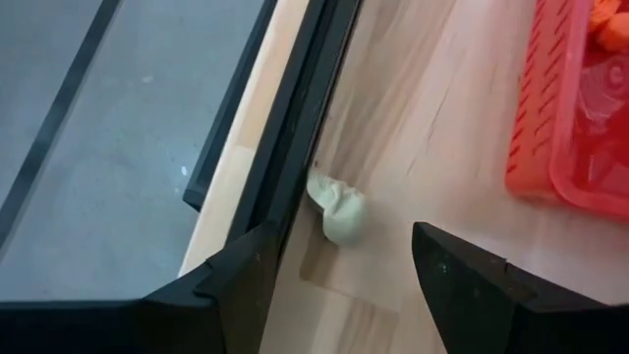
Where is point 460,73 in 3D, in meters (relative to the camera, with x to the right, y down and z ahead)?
(0.064, -0.048, 0.142)

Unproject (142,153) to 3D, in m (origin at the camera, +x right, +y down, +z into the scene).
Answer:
(-0.598, -0.089, 1.086)

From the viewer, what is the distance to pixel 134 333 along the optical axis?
36 millimetres

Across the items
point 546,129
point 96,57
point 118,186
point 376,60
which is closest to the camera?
point 546,129

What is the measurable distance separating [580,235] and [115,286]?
1211 mm

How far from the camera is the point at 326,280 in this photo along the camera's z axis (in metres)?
0.133

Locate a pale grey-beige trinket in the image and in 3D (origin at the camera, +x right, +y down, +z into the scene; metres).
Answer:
(337, 208), at (0.008, 0.011, 0.126)

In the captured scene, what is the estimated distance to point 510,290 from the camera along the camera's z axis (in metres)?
0.062

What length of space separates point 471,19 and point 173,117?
44.01 inches

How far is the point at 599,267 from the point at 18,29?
1816mm

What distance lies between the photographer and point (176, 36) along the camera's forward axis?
1.154m

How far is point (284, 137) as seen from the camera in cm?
12.8

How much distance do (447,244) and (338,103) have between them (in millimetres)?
84

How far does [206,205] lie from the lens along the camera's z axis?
14.1 cm

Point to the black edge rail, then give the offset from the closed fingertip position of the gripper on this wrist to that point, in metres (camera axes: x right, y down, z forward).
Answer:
(310, 117), offset (-0.013, -0.044, 0.018)

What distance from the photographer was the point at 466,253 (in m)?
0.080

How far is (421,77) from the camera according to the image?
0.472 feet

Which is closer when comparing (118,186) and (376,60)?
(376,60)

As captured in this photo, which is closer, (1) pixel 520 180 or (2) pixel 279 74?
(1) pixel 520 180
